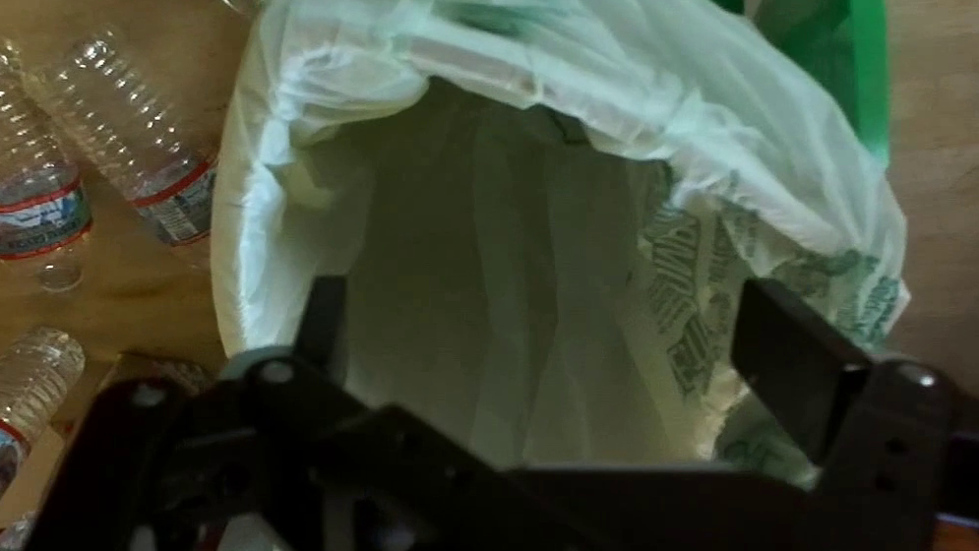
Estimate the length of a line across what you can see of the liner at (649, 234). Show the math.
Actual size ≈ 19.1 cm
Edges: (239, 70), (889, 331)
Size in the image = √((889 - 239)² + (331 - 70)²) = 700 px
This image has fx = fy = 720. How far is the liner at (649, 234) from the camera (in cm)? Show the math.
Distance from the camera = focal length · actual size / size in the image = 720 · 19.1 / 700 = 19.6 cm
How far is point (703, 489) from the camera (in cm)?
9.3
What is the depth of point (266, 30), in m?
0.202
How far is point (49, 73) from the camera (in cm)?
44.5
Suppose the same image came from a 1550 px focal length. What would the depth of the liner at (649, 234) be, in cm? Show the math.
Distance from the camera = focal length · actual size / size in the image = 1550 · 19.1 / 700 = 42.3 cm
